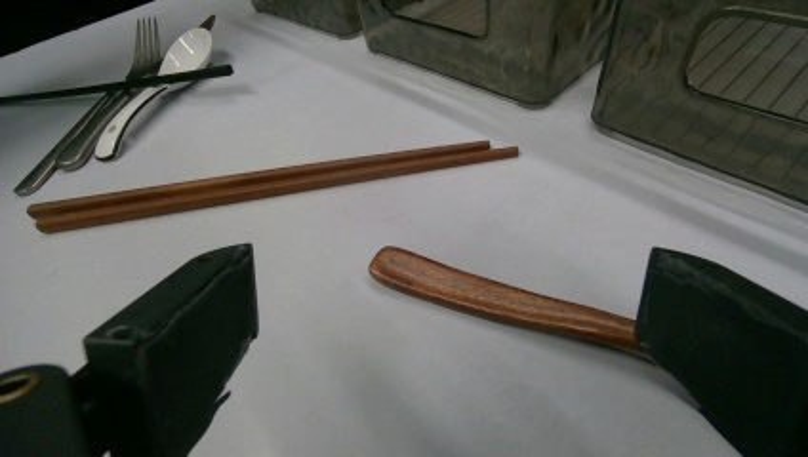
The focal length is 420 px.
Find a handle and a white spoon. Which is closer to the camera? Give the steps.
Handle: at (410, 273), depth ≈ 15.8 cm
White spoon: at (185, 58), depth ≈ 31.6 cm
Depths: 15.8 < 31.6
Answer: handle
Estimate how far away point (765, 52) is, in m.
0.22
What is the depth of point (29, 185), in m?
0.25
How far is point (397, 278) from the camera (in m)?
0.16
